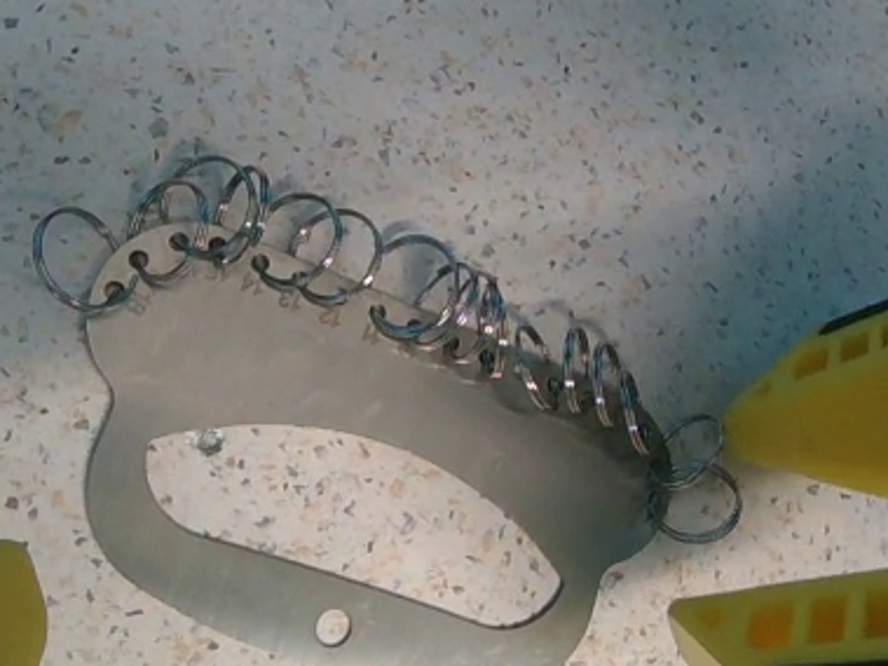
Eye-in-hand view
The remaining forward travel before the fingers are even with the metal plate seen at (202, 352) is 4.1 in.
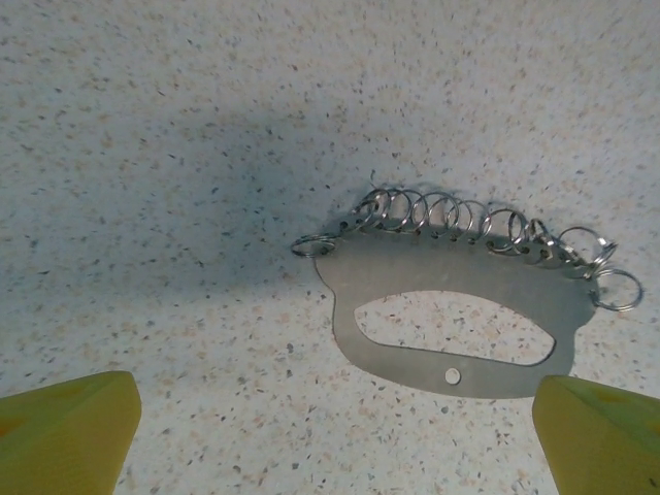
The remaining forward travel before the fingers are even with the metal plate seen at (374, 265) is 4.5 in.
